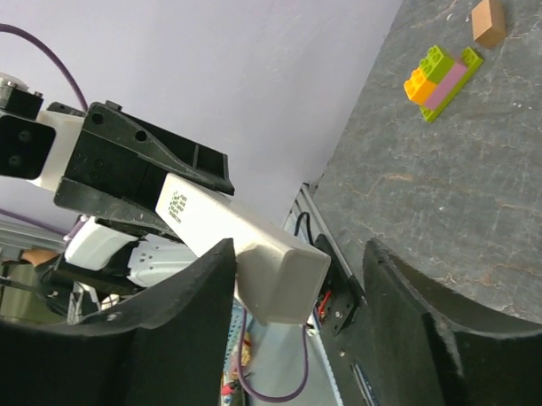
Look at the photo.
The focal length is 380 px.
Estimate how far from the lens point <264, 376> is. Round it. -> Somewhere near 0.77 metres.
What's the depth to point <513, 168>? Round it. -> Approximately 0.34 metres.
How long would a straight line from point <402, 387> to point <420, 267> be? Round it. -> ~0.37 metres
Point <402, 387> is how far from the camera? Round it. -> Depth: 0.09 metres.
